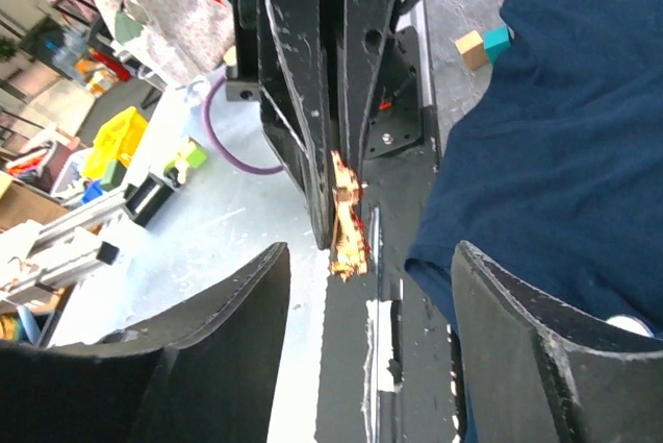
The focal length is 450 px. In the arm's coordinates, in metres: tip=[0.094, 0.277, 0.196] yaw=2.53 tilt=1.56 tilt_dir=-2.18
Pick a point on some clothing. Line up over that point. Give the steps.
Clothing: pixel (627, 181)
Where the gripper would land: (522, 389)
Gap right in the image ≈ 0.100 m
Gap up in the image ≈ 0.122 m
Image right, in the arm's axes = (cos(yaw), sin(yaw)) = (cos(2.53), sin(2.53)) = (-0.819, 0.574)
Image up, in the arm's axes = (-sin(yaw), cos(yaw)) = (-0.574, -0.819)
Move = gap right × image right + gap up × image up = 0.100 × (-0.819, 0.574) + 0.122 × (-0.574, -0.819) = (-0.152, -0.043) m
New position = tip + move = (0.094, 0.277) + (-0.152, -0.043) = (-0.058, 0.234) m
Length of the move = √((-0.152)² + (-0.043)²) = 0.158 m
Lined up already (within 0.02 m)? 0.158 ≥ 0.02, so no
